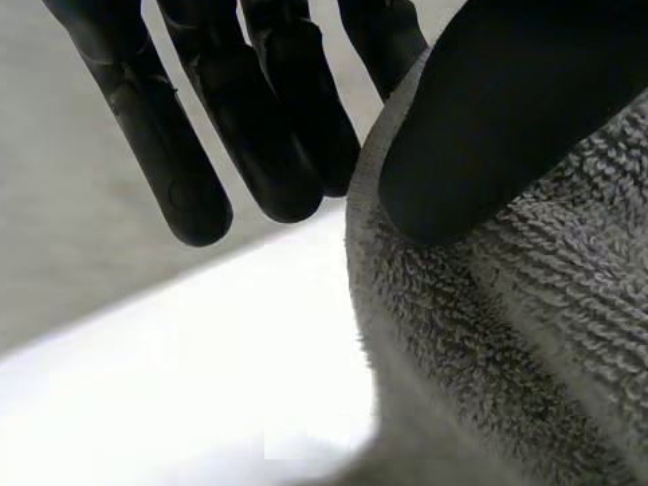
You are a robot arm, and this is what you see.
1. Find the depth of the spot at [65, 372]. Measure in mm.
around 421 millimeters
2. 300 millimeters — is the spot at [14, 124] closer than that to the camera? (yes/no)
no
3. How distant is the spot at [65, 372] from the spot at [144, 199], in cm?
around 20.8 centimeters
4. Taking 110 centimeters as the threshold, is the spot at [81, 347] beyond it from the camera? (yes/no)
no
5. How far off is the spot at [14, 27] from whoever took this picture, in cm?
around 48.8 centimeters
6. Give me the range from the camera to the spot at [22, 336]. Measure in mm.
around 515 millimeters
